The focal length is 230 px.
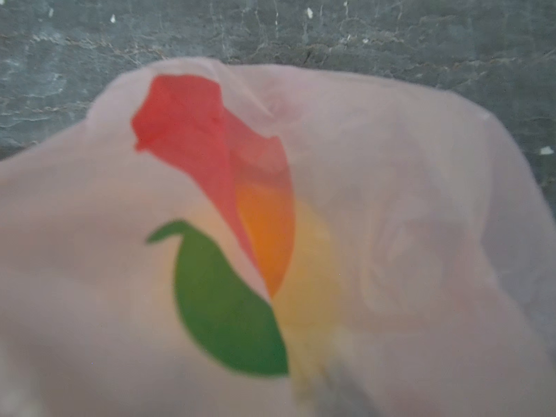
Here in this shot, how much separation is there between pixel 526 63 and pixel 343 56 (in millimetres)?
103

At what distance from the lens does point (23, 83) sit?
0.434 feet

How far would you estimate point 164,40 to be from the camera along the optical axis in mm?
136

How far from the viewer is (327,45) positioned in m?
0.141

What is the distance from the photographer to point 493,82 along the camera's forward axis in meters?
0.145

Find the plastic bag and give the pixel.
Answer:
[410, 181]

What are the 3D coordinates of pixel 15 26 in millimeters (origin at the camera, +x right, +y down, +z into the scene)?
(-164, -107, 133)

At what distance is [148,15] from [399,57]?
0.496 ft

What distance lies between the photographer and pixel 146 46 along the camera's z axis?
13.6cm

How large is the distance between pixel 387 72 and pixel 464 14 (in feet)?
0.175

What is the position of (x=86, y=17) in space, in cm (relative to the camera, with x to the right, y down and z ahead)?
(-11.8, -11.0, 13.5)

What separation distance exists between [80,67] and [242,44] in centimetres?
10.0

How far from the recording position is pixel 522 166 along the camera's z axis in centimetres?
14.3

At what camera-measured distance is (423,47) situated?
143mm

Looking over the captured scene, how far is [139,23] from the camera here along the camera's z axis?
0.446 feet
